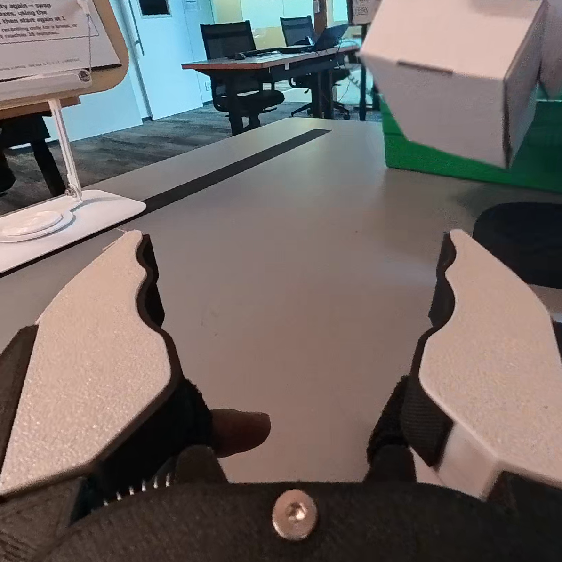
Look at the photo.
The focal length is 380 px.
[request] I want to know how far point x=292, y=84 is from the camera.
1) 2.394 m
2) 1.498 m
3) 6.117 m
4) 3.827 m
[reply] 4)
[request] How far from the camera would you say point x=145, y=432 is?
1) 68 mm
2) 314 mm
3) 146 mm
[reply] 1)
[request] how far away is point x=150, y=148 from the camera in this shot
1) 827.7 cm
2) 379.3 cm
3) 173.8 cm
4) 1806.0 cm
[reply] 2)
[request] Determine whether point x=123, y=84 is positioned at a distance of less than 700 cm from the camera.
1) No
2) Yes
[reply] 2)
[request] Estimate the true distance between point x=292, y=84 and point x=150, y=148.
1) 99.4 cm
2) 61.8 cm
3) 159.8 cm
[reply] 3)
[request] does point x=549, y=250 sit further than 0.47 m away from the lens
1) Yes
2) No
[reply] 2)
